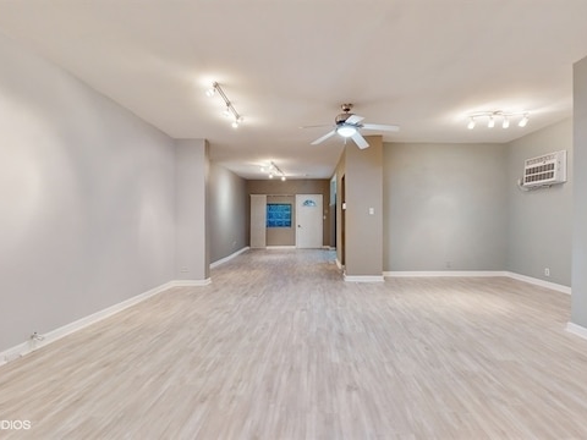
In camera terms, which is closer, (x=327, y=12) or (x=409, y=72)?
(x=327, y=12)

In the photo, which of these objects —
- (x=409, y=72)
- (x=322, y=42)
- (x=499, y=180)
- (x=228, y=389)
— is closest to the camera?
(x=228, y=389)

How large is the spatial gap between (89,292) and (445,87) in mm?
4747

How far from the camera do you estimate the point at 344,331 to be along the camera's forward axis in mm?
3450

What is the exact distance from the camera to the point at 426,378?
237cm

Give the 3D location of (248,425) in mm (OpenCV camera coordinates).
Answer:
(-249, 1187, 1892)

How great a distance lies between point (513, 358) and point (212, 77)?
3.99 metres

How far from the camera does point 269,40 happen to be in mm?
2830

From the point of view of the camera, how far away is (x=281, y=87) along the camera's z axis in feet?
12.4

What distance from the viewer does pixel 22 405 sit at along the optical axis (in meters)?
2.21

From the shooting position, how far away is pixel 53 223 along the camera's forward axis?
11.0 ft

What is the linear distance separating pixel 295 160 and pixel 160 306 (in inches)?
199

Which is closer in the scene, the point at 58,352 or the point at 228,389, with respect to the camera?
the point at 228,389

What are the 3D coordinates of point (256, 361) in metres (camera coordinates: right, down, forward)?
(-0.30, 1.20, 2.78)

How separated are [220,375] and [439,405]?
5.17 feet

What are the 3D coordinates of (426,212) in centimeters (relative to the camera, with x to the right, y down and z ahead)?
(279, -17, 658)

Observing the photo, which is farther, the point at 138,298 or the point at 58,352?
the point at 138,298

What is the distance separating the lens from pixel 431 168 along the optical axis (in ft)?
21.6

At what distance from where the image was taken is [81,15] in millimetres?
2554

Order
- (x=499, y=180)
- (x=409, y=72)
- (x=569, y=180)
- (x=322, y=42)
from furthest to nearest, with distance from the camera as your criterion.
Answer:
(x=499, y=180) → (x=569, y=180) → (x=409, y=72) → (x=322, y=42)

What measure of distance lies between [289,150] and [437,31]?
15.9 feet

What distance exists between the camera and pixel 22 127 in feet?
9.92

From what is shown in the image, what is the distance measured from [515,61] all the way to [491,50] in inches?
16.5
